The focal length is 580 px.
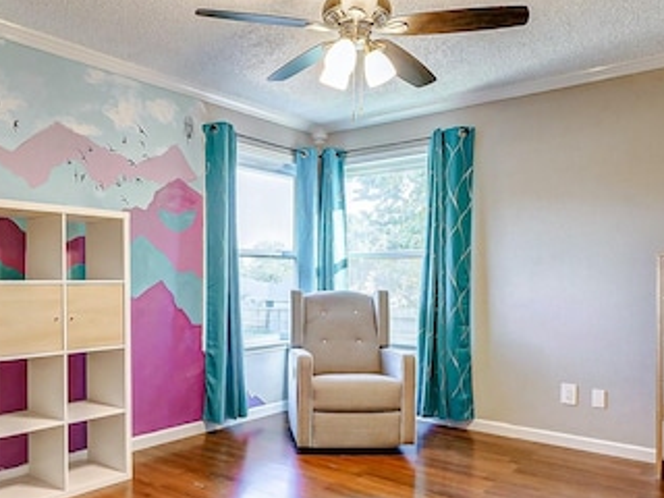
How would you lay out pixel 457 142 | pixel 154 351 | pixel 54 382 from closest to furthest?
1. pixel 54 382
2. pixel 154 351
3. pixel 457 142

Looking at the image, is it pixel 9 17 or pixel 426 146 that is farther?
pixel 426 146

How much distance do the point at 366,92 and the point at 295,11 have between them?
1270 mm

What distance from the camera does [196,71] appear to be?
3.67m

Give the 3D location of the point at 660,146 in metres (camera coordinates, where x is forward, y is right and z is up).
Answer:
(3.69, 1.88, 0.58)

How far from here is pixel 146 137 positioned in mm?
3654

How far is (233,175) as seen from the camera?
13.4 ft

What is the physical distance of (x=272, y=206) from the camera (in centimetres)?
476

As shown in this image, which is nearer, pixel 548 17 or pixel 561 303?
pixel 548 17

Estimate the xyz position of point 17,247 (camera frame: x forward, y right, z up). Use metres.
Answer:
(2.93, -1.68, 0.01)

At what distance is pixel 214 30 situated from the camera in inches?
121

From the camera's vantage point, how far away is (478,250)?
168 inches

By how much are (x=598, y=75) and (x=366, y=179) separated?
182 cm

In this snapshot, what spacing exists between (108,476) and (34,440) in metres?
0.43

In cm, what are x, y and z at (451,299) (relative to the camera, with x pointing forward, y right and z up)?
(419, 82, -37)

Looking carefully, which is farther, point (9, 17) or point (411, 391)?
point (411, 391)

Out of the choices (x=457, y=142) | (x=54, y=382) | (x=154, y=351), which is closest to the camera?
(x=54, y=382)

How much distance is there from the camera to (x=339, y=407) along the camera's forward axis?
140 inches

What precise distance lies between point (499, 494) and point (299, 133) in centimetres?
320

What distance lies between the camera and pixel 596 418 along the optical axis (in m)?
3.75

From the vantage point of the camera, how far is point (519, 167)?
4.15 metres

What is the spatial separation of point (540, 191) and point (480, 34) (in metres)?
1.24

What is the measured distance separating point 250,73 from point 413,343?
7.86 ft
